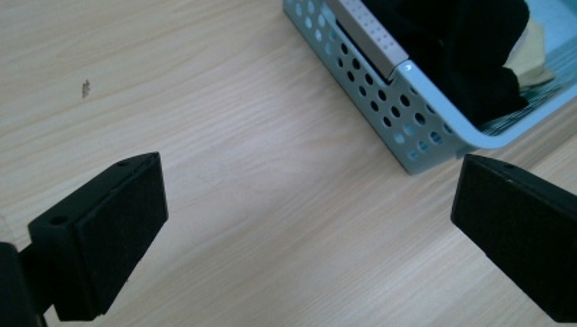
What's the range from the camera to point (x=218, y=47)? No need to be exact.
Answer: approximately 0.25m
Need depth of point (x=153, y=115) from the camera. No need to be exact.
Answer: approximately 0.23m
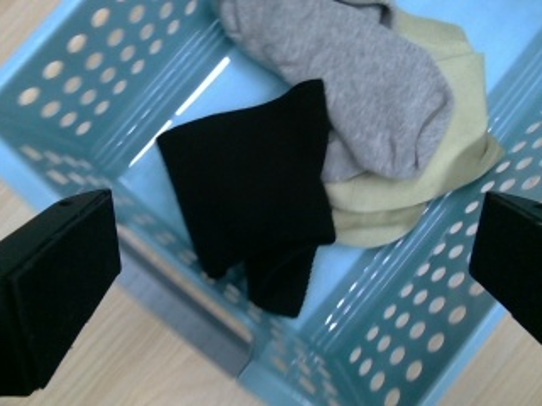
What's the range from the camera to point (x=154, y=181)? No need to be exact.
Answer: approximately 0.22m
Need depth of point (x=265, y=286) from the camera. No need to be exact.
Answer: approximately 0.19m
